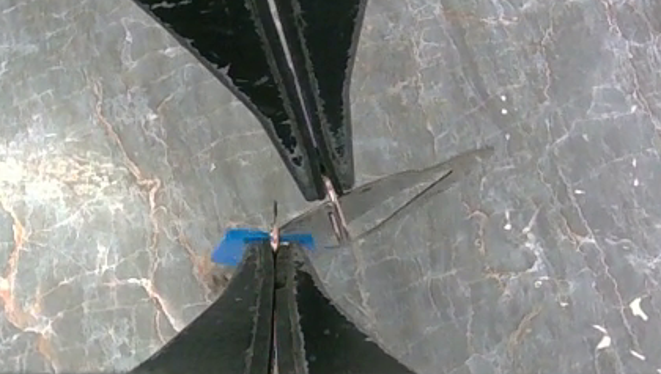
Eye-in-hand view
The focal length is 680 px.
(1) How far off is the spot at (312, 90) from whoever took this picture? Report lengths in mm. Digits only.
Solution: 126
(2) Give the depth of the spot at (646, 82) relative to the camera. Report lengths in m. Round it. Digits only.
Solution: 0.38
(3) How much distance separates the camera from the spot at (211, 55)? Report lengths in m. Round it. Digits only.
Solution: 0.11
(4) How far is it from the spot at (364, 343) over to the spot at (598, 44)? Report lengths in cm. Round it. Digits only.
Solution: 34
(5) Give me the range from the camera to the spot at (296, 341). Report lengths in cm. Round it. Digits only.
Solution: 9
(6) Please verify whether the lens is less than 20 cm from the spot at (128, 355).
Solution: no
